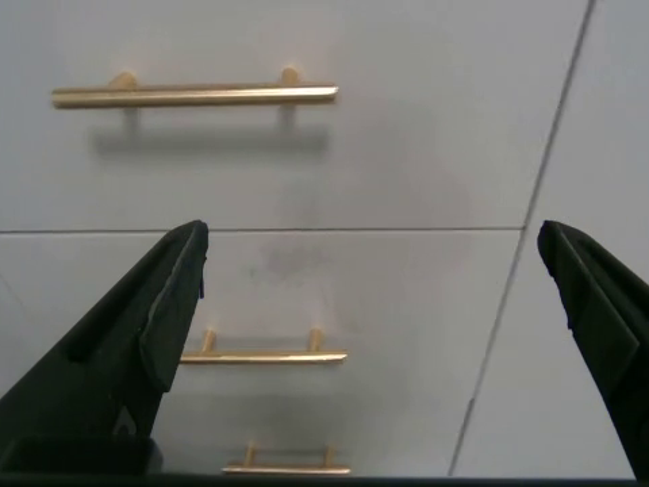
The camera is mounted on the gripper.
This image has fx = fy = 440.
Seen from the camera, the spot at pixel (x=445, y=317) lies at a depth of 34.9 cm.
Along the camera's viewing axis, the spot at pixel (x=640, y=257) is 30.1 cm out.
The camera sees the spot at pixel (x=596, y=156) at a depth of 25.0 cm.
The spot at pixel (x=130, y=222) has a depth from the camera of 29.3 cm.
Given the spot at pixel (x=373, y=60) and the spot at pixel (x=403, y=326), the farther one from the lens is the spot at pixel (x=403, y=326).
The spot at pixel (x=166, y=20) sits 21.2 cm from the camera.
